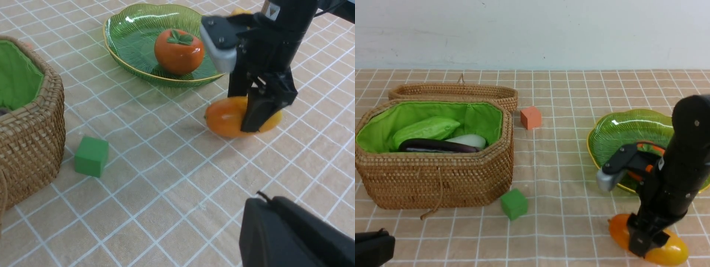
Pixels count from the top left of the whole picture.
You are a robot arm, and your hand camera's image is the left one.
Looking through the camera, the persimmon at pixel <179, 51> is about 56.2 cm away.
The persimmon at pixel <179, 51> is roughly 8.9 cm across.
